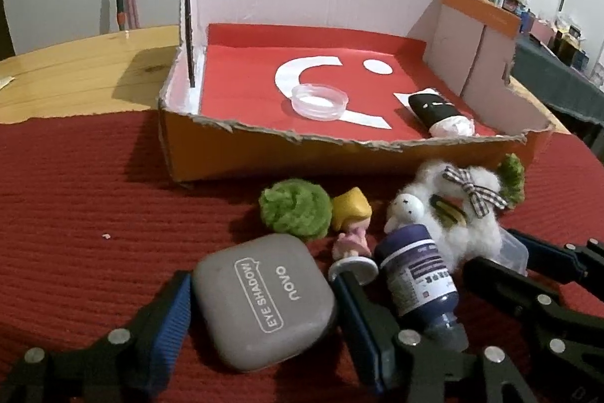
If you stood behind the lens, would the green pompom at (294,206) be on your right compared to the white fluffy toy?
no

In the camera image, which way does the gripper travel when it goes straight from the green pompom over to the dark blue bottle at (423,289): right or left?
right

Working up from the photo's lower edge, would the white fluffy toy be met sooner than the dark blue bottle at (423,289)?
no

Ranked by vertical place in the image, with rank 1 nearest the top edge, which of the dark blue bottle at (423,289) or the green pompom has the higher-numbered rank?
the dark blue bottle

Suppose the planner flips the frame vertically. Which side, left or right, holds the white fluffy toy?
right

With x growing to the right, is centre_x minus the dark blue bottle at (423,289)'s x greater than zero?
no

